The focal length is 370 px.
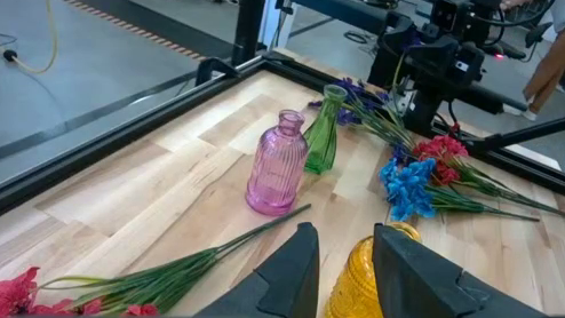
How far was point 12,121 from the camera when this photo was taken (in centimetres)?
183.9

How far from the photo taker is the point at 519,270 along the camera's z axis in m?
0.475

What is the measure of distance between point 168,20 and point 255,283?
356.7 centimetres

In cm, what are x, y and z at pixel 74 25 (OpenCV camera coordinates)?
(-145.9, -93.9, 277.4)

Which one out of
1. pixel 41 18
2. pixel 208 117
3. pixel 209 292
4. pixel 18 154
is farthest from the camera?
pixel 41 18

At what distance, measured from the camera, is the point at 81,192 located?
42.8cm

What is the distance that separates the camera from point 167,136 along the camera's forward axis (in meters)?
0.547

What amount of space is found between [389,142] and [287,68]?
292 mm

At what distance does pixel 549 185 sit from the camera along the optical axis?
0.695 metres

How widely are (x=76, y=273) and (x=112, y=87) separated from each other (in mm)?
2137

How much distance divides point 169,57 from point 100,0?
3.543 ft

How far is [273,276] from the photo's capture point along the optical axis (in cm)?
7.1

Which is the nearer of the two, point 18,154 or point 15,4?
point 18,154

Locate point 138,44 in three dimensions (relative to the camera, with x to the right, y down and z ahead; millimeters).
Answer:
(-1027, -826, 2794)

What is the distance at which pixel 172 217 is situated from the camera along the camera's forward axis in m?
0.426

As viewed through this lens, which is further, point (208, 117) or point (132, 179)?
point (208, 117)

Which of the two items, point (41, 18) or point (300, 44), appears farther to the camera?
point (300, 44)

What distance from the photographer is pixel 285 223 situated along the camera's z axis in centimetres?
45.6

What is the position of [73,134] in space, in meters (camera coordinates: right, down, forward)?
(-0.994, -0.115, 1.860)

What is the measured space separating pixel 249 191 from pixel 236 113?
0.213m

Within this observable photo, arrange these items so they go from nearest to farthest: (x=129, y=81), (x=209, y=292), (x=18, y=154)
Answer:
1. (x=209, y=292)
2. (x=18, y=154)
3. (x=129, y=81)

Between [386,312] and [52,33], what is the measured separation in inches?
121.07

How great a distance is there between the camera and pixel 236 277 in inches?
14.92
